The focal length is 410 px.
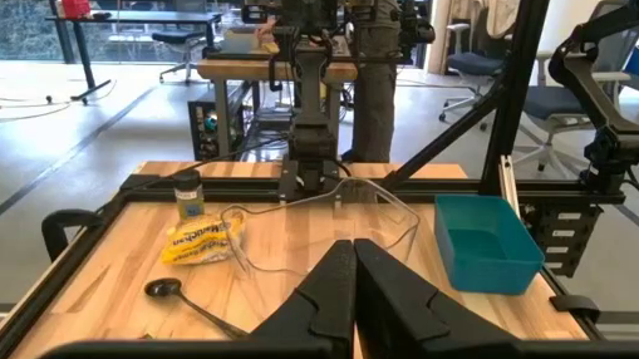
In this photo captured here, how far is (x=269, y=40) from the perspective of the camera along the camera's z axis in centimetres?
220.1

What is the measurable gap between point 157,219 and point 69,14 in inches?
157.14

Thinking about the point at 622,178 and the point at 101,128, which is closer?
the point at 622,178

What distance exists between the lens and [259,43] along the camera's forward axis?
2156mm

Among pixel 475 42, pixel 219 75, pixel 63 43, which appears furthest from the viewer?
pixel 63 43

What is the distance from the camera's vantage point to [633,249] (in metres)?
2.101

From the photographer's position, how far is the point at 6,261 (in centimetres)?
194.1

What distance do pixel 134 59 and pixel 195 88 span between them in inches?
34.22

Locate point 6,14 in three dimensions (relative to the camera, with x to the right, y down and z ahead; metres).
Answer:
(-3.459, -1.826, 4.494)

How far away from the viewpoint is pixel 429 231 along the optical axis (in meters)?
0.726

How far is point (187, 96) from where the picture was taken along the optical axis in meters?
4.234

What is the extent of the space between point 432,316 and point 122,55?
538.9cm

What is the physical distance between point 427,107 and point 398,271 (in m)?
3.935

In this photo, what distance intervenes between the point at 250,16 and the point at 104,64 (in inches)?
197.61

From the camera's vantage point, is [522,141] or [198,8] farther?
[198,8]

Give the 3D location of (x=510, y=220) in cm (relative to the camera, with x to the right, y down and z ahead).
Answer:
(31.6, 6.8, 66.9)

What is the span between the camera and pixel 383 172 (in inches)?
36.30

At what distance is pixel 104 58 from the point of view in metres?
4.736

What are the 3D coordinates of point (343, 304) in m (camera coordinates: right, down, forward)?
(0.004, 0.021, 0.068)

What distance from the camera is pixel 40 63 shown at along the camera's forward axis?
15.724ft

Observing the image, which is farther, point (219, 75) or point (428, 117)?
point (428, 117)

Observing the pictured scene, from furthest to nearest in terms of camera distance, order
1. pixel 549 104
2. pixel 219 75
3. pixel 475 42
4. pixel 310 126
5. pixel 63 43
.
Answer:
pixel 63 43 > pixel 475 42 > pixel 549 104 > pixel 219 75 > pixel 310 126

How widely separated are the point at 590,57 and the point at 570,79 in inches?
2.73
